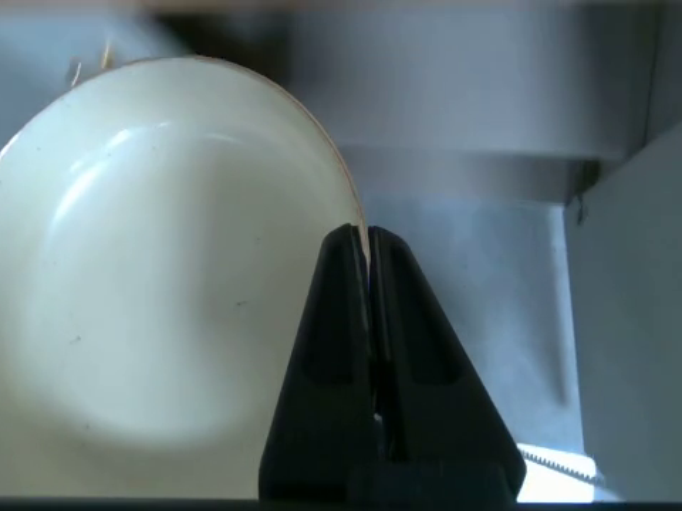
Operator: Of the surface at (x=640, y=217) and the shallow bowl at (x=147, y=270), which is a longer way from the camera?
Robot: the surface at (x=640, y=217)
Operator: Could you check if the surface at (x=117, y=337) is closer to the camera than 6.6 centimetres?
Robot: no
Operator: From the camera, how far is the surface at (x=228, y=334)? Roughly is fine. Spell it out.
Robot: fifteen centimetres
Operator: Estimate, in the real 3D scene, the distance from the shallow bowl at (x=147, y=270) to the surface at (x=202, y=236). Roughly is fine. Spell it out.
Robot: two centimetres
